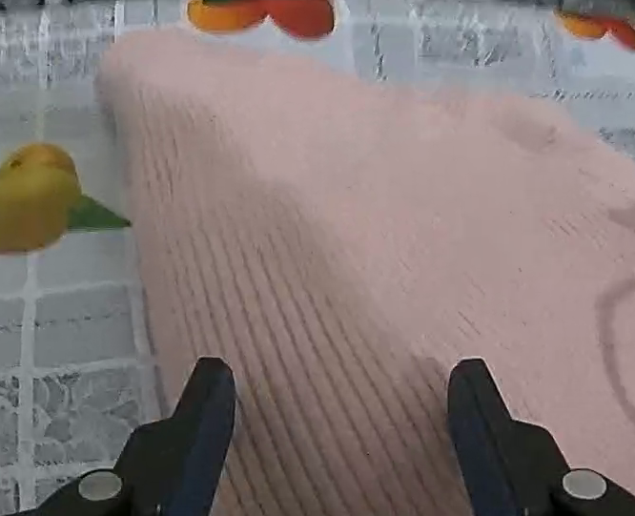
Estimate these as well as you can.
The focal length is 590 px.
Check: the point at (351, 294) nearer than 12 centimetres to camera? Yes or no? no
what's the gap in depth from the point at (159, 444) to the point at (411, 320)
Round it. approx. 6 centimetres
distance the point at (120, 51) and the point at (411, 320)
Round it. approx. 19 centimetres
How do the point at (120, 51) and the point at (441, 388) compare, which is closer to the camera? the point at (441, 388)
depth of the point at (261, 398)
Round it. approx. 14 centimetres
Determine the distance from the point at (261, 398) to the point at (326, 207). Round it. approx. 7 centimetres
